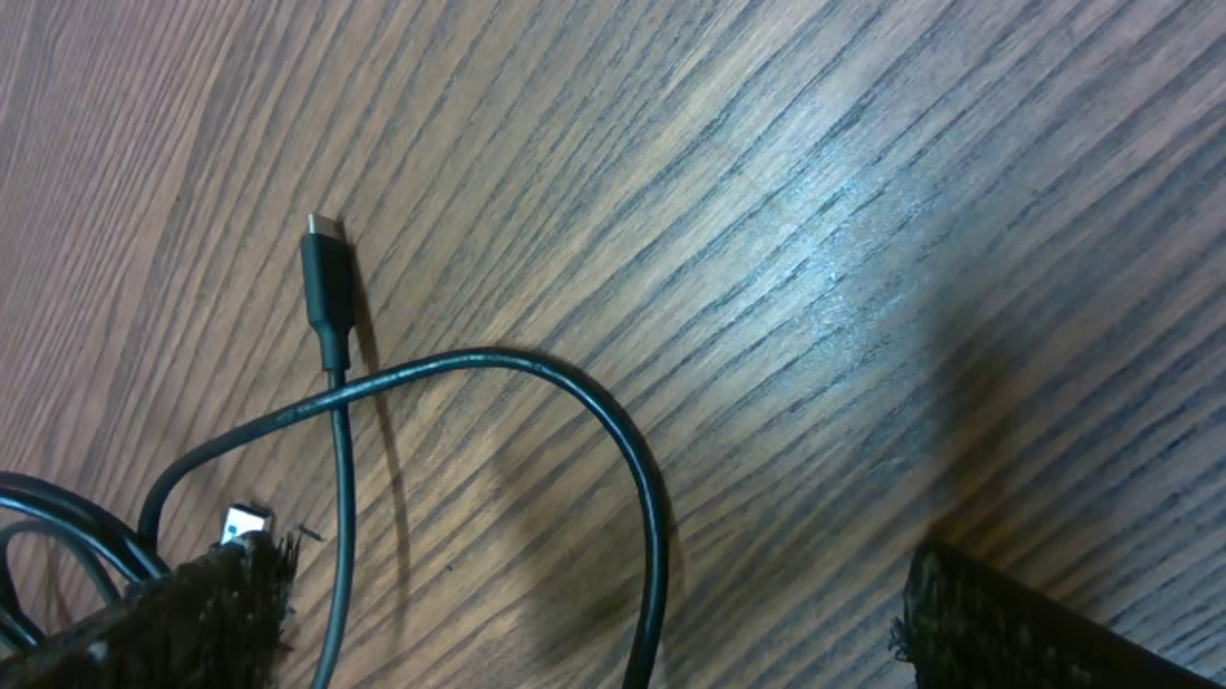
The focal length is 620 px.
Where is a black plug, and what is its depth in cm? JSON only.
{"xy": [326, 249], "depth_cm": 16.0}
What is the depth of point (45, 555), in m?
0.25
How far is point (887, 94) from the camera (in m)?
0.11
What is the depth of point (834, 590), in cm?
11.6
